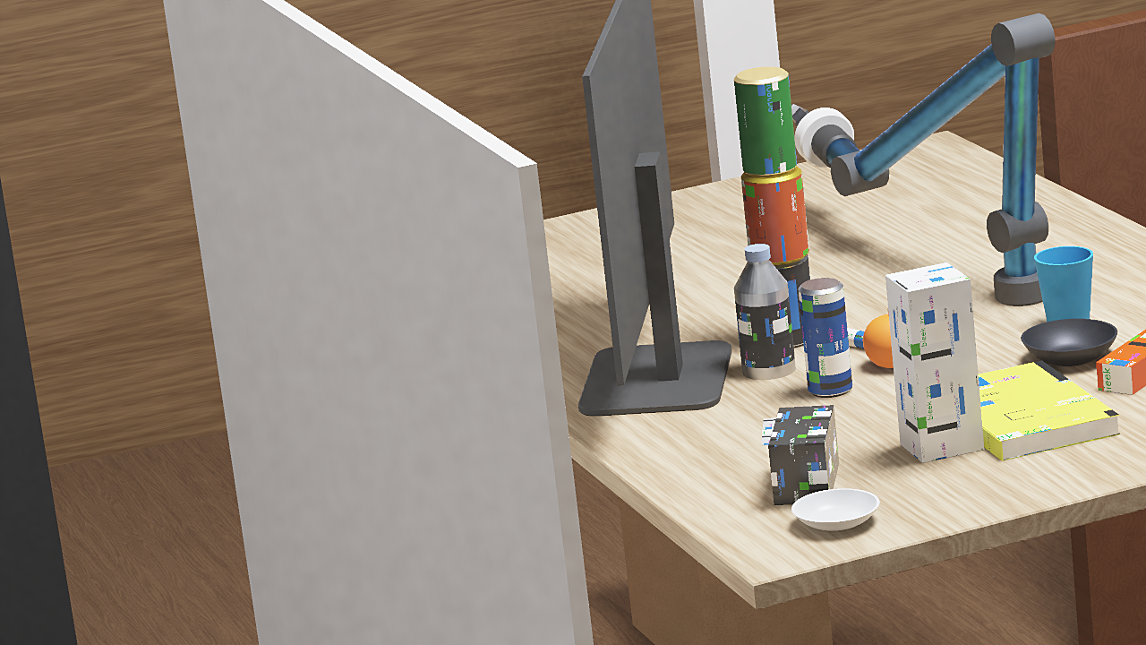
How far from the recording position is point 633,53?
458.4cm

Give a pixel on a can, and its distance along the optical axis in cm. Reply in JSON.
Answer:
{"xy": [765, 122], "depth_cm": 459.6}

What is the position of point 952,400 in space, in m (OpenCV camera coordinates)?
(0.422, 0.087, 4.269)

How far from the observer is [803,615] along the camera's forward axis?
19.659ft

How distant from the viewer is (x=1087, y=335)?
15.017ft

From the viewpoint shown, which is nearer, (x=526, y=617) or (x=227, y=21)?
(x=526, y=617)

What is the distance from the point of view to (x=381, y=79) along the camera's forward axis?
4156mm

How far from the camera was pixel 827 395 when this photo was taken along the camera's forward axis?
177.50 inches

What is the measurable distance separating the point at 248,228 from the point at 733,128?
168.4 cm

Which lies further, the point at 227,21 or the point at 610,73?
the point at 227,21

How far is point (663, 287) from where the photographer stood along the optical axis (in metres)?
4.562

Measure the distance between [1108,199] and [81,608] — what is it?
2.018 meters

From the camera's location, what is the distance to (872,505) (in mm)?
4142

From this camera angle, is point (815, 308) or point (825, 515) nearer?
point (825, 515)

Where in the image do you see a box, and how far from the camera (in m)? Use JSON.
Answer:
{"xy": [935, 362], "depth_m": 4.250}

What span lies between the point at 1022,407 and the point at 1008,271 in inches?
17.17

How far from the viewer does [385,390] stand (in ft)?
14.495

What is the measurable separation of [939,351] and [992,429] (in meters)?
0.116

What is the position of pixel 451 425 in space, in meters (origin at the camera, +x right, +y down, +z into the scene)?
(-0.133, 0.113, 4.193)
